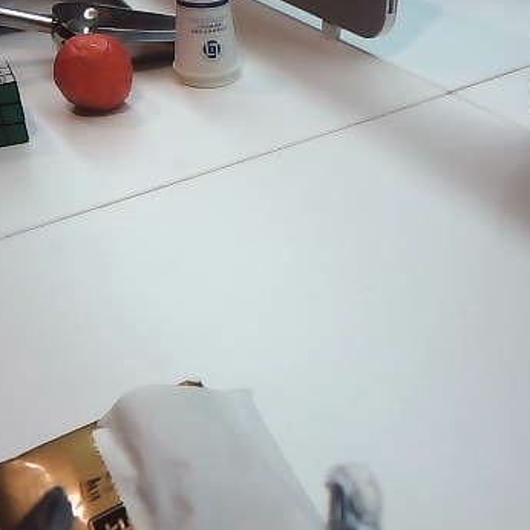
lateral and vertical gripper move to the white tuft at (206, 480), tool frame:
2 cm to the left, 14 cm down.
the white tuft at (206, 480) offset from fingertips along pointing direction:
11 cm.
